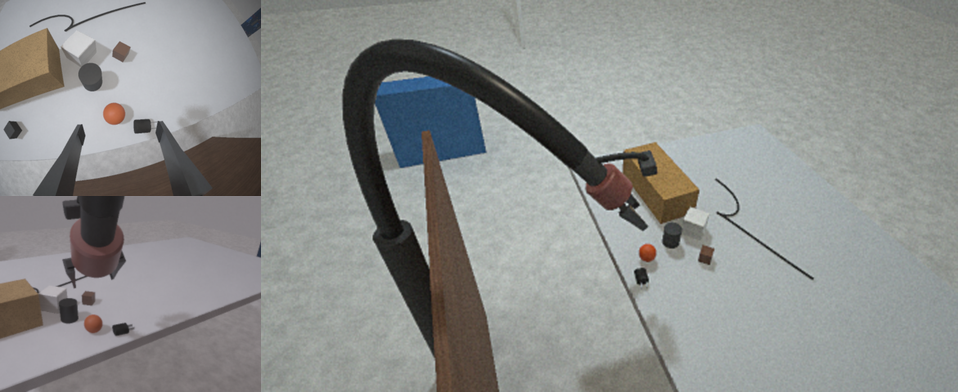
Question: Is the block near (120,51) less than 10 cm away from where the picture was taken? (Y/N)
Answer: N

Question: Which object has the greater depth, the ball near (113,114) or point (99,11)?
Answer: Out of the ball near (113,114) and point (99,11), the one further from the camera is point (99,11).

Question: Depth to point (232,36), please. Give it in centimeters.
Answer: The camera's distance to point (232,36) comes out to 43.9 cm.

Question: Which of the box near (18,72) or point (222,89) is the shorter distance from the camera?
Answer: Checking the box near (18,72) against point (222,89), the one with less depth is the box near (18,72).

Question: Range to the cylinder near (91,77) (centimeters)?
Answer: Along the camera's viewing axis, the cylinder near (91,77) is 21.4 cm out.

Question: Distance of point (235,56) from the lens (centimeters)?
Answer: The camera is separated from point (235,56) by 40.2 cm.

